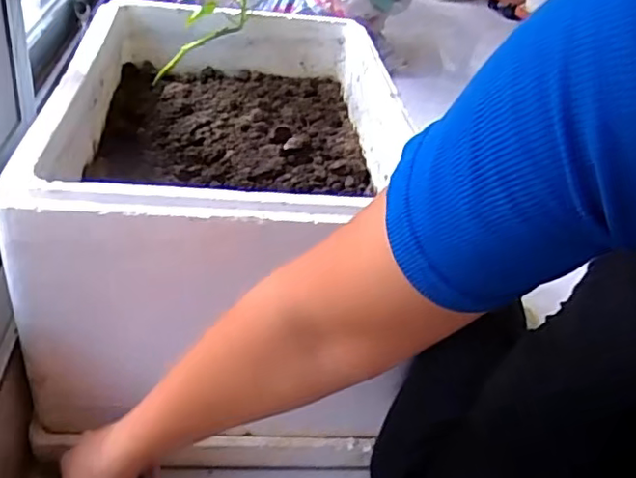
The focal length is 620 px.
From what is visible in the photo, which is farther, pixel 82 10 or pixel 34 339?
pixel 82 10

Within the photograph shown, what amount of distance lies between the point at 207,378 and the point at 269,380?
43mm

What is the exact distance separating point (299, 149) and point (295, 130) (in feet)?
0.184

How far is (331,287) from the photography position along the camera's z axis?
1.023ft

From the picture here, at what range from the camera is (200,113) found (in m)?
0.732

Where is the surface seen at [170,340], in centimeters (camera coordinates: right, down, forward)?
(-11.8, 8.1, 48.5)

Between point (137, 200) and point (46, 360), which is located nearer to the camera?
point (137, 200)

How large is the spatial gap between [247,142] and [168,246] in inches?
10.70

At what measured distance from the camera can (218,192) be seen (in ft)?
1.461

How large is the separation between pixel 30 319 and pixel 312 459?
0.982 feet

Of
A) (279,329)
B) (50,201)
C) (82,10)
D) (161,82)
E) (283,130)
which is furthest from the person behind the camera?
(82,10)

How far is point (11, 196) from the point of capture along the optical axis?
415 mm

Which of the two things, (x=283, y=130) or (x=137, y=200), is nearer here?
(x=137, y=200)

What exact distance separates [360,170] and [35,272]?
0.349 meters

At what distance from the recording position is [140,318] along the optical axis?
1.550ft

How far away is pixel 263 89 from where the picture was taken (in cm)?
81.3

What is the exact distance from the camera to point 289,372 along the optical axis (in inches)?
13.98

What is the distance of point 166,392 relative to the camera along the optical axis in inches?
15.65

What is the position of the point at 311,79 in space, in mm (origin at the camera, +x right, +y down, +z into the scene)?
(-10, -221, 853)

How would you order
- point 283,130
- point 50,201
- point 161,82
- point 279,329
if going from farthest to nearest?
point 161,82
point 283,130
point 50,201
point 279,329

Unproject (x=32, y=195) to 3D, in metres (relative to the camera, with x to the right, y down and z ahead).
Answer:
(-0.199, -0.030, 0.417)

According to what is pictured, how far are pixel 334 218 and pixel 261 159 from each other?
229mm

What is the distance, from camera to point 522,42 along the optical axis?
246 millimetres
